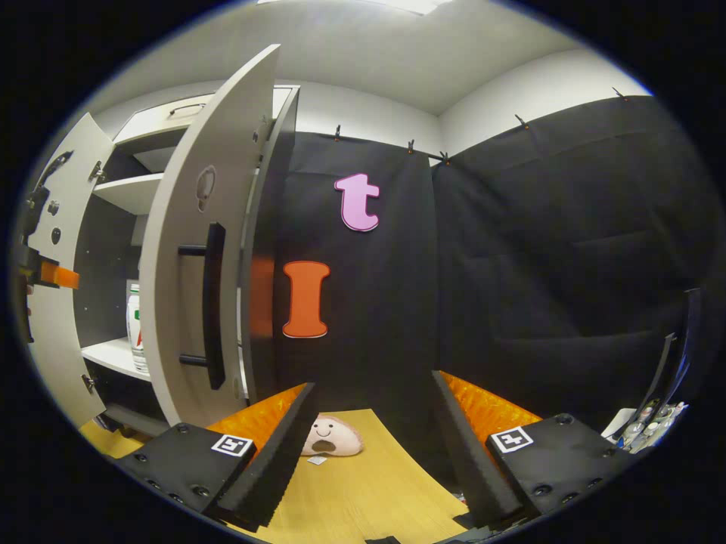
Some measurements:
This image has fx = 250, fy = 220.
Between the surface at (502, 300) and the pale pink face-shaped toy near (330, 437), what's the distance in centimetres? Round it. 83 cm
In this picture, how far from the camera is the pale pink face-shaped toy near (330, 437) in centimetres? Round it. 51 cm
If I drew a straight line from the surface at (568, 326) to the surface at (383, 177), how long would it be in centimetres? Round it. 107 cm
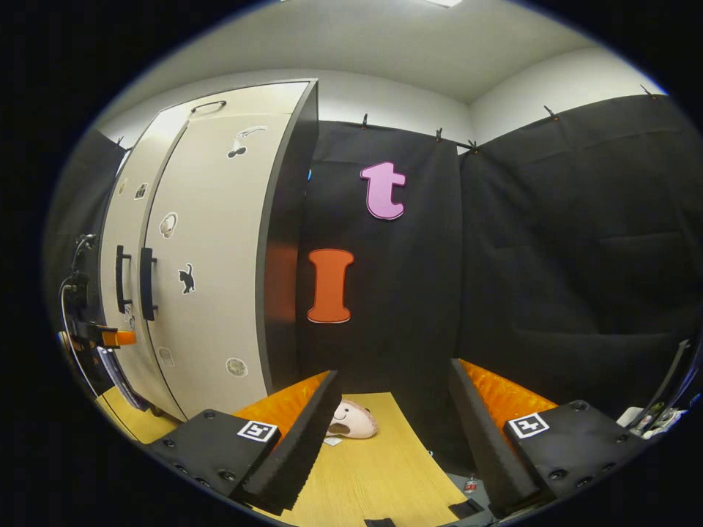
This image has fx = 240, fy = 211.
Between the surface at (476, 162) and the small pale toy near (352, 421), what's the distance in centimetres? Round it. 144 cm
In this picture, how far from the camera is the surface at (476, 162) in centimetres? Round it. 103 cm
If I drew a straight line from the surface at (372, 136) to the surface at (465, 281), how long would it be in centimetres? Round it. 95 cm
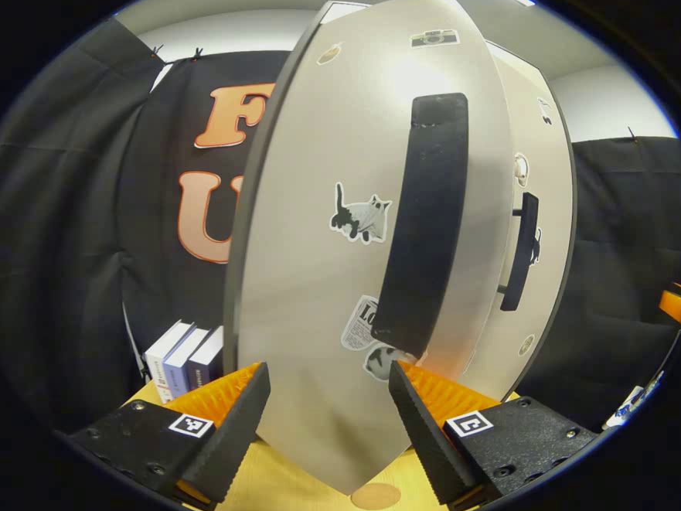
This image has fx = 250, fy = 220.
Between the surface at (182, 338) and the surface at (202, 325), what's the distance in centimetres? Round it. 44 cm
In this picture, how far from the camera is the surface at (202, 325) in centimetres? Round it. 74 cm
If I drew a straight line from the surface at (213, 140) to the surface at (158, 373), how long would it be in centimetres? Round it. 74 cm
